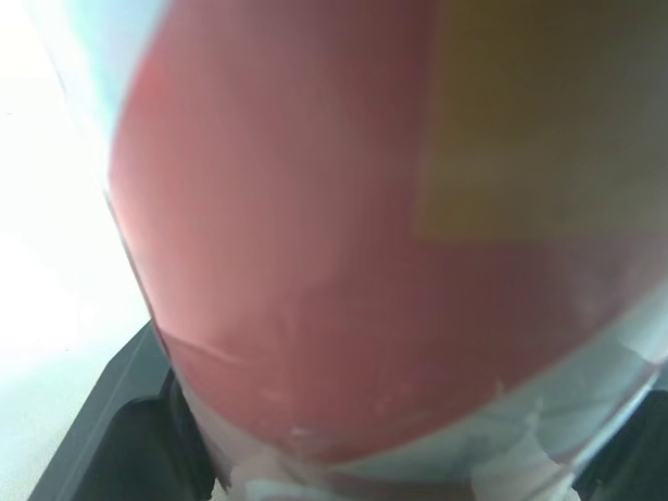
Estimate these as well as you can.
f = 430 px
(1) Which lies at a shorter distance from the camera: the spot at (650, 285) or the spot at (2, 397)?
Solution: the spot at (650, 285)
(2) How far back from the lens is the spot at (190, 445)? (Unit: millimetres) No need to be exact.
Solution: 68 mm
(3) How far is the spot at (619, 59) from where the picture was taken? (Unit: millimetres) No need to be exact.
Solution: 44 mm
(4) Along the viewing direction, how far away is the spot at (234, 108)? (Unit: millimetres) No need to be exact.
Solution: 48 mm
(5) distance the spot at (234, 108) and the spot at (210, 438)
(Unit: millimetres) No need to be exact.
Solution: 49 mm
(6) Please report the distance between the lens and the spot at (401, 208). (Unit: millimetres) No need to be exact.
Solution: 47 mm
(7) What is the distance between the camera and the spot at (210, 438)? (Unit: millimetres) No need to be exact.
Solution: 66 mm
